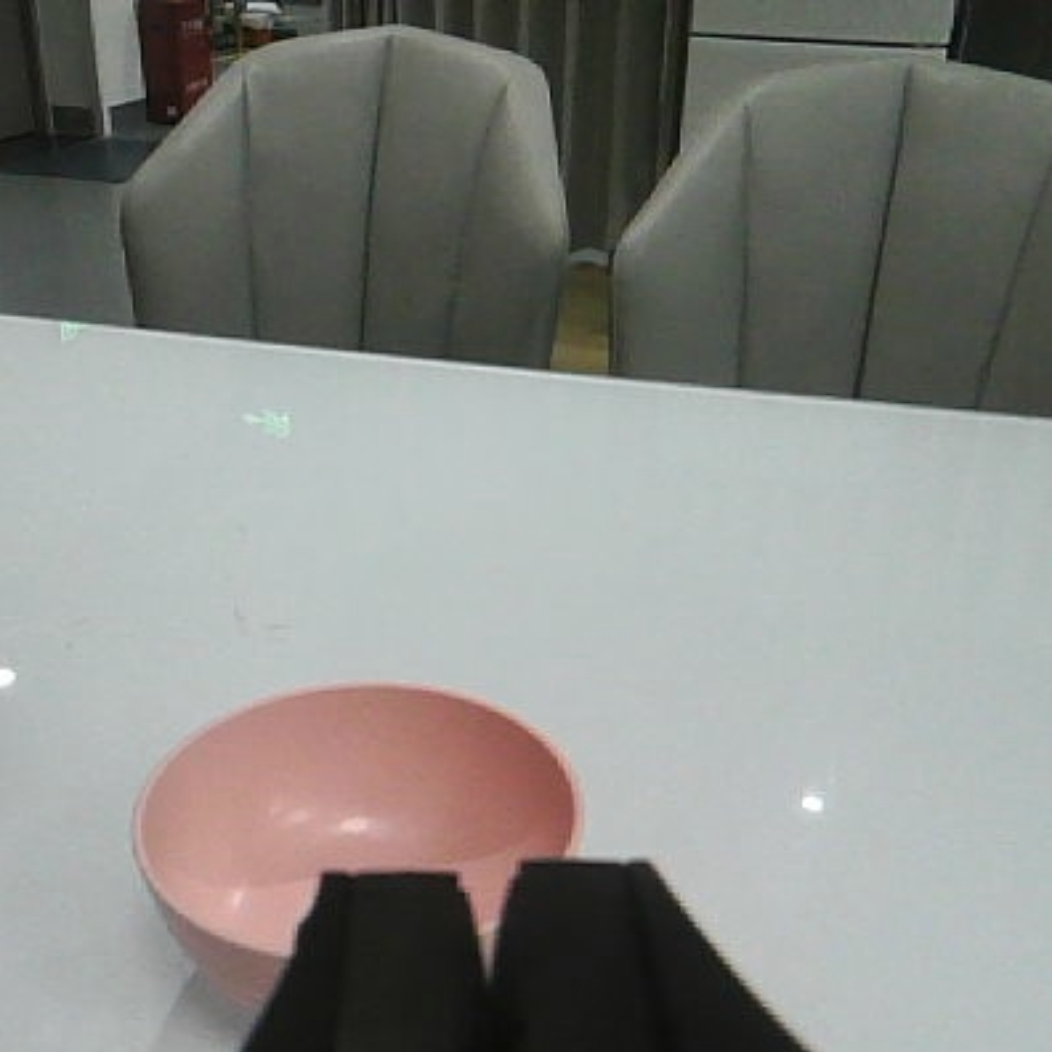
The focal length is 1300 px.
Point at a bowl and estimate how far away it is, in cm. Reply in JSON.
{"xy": [373, 777], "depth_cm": 45.2}
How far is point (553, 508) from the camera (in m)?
0.720
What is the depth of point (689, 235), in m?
1.181
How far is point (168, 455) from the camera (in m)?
0.787
